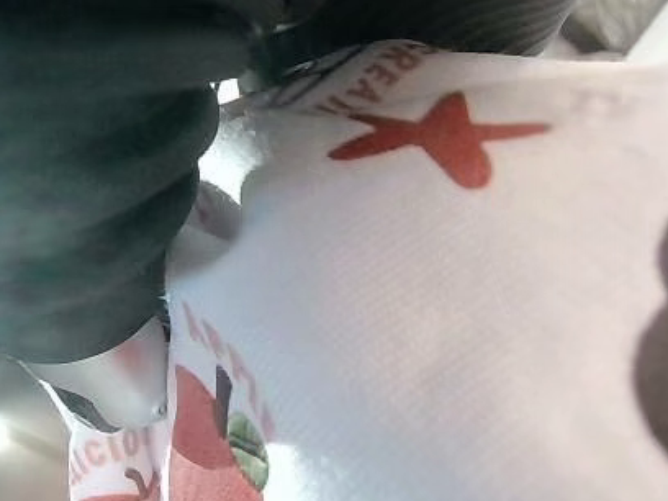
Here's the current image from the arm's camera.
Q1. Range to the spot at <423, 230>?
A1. 9 cm

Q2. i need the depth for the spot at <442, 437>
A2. 7 cm

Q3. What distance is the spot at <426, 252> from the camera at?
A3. 9 cm

